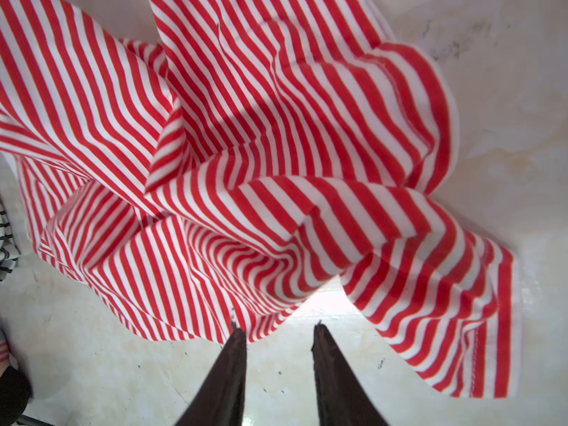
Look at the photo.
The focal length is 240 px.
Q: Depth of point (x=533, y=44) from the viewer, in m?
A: Estimated at 0.106 meters.
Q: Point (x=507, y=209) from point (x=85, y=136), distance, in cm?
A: 24.4 centimeters or so.
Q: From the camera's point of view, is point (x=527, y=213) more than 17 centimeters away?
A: no
